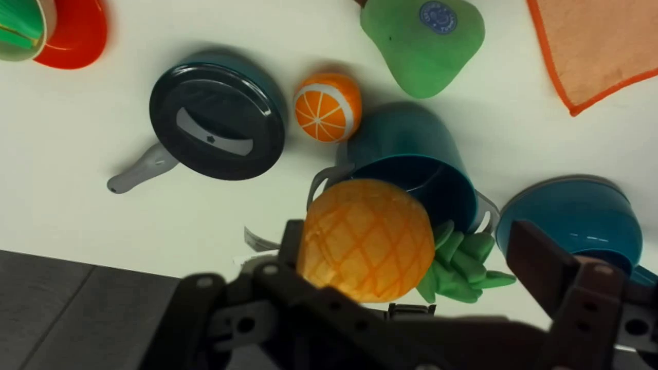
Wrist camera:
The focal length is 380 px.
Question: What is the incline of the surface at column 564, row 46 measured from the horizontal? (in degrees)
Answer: approximately 5 degrees

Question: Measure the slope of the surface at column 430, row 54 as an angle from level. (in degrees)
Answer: approximately 6 degrees

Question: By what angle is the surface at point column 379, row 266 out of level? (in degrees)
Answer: approximately 42 degrees

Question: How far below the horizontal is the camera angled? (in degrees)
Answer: approximately 50 degrees

